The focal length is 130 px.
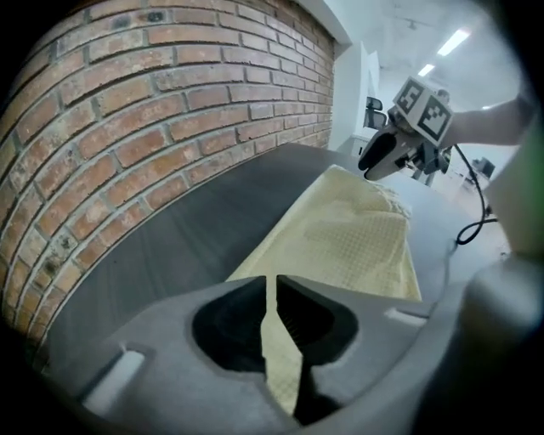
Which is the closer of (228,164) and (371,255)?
(371,255)

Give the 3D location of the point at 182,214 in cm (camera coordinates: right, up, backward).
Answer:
(-18.9, -0.1, -23.8)

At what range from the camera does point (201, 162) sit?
0.977 ft

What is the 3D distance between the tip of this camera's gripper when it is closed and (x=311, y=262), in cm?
6.2

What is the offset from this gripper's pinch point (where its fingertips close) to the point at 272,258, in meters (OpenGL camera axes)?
(-0.009, -0.005, -0.053)

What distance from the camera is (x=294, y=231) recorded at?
192mm

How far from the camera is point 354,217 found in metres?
0.196

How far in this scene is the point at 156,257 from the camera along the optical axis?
0.545ft

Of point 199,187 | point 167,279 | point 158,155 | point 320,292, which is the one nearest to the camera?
point 320,292

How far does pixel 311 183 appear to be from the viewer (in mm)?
288

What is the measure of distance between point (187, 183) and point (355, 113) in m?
1.135

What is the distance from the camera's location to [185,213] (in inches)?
9.43

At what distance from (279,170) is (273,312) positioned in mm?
316

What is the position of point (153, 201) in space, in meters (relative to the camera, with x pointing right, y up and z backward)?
(-0.277, 0.029, -0.235)

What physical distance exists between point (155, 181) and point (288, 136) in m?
0.530

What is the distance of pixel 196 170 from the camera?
296 mm

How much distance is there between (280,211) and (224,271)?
0.131 metres

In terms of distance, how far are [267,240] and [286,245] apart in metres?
0.028

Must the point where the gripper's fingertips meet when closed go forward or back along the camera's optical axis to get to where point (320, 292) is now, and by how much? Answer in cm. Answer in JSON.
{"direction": "back", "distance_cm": 4.2}

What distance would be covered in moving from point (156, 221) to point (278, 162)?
35.5 cm

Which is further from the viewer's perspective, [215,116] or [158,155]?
[215,116]

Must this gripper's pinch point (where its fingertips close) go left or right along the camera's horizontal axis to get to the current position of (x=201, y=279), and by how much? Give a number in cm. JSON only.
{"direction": "left", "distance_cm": 10.1}

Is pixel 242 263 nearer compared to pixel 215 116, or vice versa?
pixel 242 263

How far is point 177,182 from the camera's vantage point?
10.51 inches

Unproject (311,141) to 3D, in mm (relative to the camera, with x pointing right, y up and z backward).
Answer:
(236, 447, -714)

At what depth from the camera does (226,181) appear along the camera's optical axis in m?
0.317

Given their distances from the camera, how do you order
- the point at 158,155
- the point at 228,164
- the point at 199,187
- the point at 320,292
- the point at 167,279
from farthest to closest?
the point at 228,164 > the point at 199,187 > the point at 158,155 > the point at 167,279 > the point at 320,292
